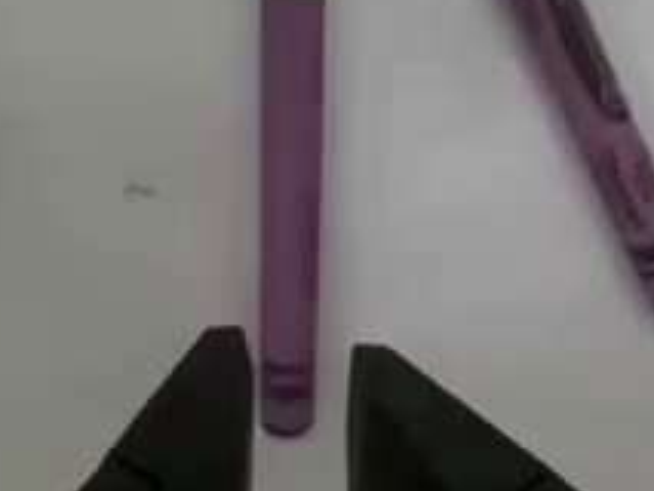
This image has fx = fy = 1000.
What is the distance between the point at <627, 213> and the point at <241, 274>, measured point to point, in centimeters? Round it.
About 5 cm, straight-line.
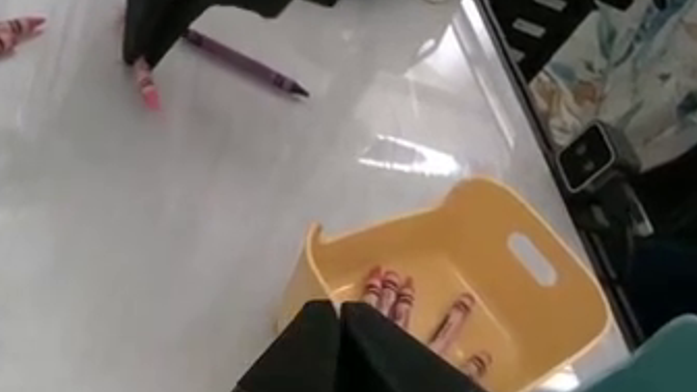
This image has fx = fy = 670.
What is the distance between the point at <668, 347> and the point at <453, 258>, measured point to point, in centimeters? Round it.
About 11 cm, straight-line.
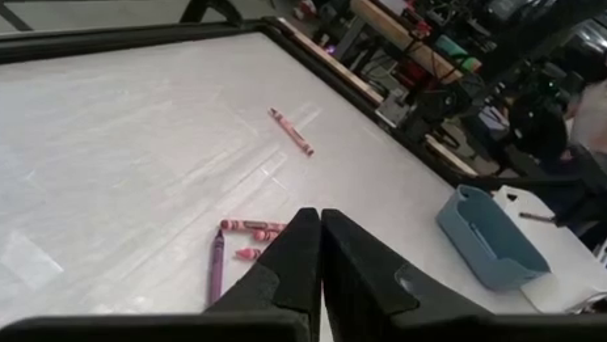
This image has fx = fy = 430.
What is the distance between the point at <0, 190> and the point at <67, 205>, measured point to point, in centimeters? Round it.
About 4 cm, straight-line.
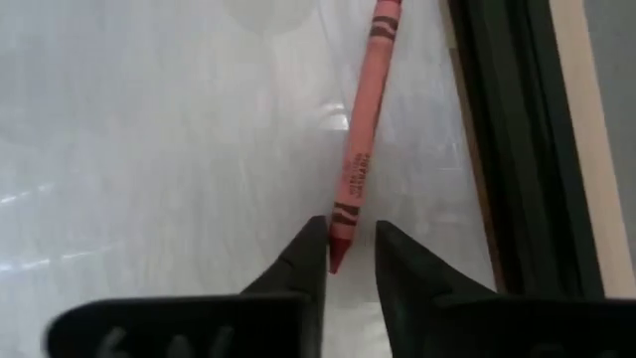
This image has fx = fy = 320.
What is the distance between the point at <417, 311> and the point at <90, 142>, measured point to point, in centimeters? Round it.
About 11 cm, straight-line.
